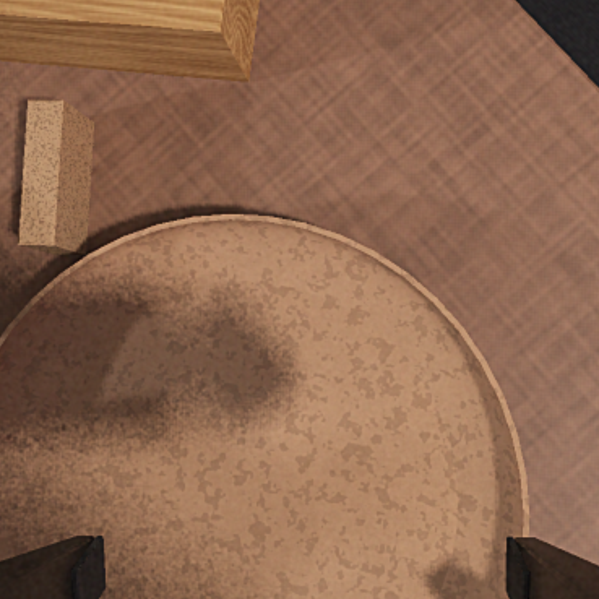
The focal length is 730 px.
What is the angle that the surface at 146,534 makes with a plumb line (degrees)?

90

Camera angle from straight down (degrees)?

9

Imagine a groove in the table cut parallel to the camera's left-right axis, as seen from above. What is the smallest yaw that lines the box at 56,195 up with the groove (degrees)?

88

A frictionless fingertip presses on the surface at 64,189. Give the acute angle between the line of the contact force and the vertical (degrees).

88

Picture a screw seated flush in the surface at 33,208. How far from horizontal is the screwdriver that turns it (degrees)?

90

